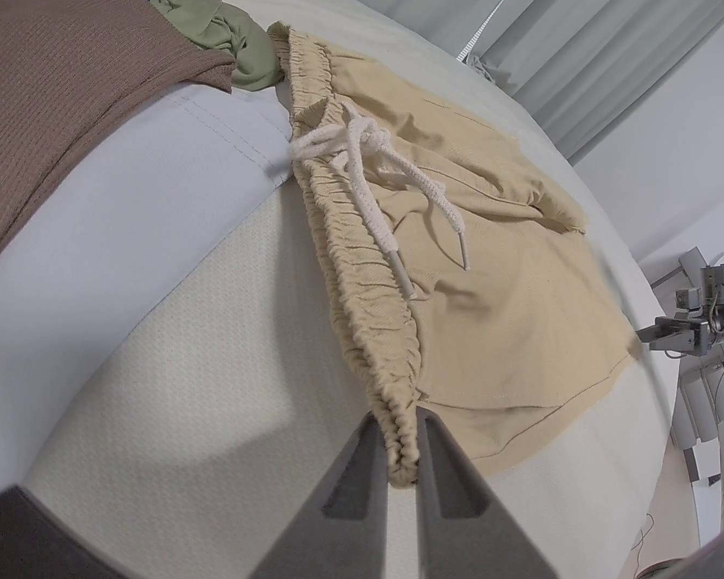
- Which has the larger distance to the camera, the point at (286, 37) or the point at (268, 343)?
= point at (286, 37)
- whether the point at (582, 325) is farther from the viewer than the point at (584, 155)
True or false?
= False
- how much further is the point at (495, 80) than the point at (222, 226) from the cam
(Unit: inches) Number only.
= 38.6
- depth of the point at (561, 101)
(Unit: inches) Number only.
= 47.2
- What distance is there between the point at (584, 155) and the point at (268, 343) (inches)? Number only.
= 95.1
